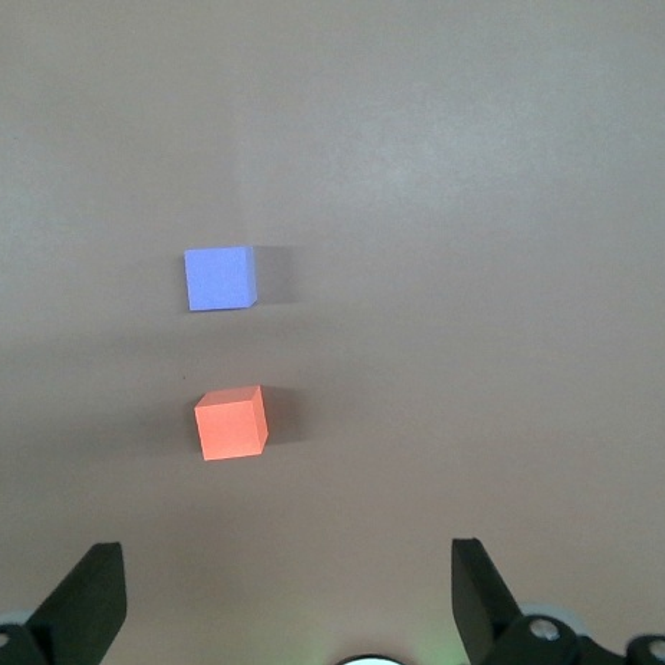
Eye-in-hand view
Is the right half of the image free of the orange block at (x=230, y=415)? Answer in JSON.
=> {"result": "yes"}
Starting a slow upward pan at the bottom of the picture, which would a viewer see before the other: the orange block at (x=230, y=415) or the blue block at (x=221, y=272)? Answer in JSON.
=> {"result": "the orange block"}
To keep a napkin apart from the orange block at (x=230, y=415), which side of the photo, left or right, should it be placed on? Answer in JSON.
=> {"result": "right"}
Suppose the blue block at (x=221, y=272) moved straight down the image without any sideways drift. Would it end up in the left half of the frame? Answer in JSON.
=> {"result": "yes"}
